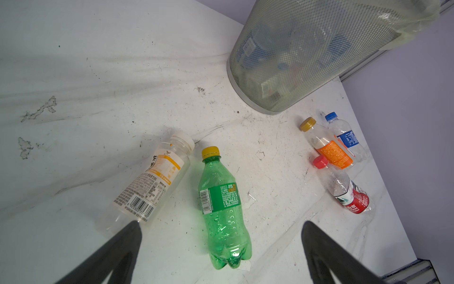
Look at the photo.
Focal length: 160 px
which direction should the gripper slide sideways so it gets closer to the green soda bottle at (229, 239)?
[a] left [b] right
b
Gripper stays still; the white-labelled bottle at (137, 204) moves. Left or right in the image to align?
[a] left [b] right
b
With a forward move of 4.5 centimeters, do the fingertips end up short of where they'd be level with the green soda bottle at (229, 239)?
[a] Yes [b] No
a
